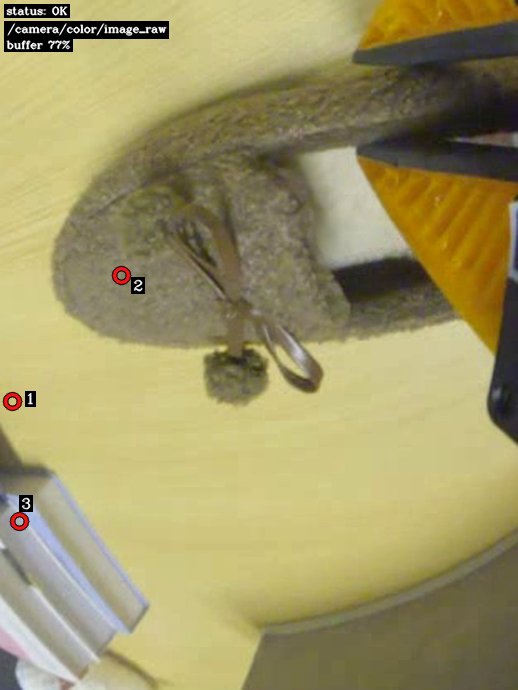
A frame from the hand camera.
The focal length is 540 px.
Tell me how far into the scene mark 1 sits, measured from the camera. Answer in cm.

34.4

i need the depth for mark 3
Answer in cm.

35.6

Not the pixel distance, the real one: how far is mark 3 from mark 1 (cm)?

9.7

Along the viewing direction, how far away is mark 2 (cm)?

19.0

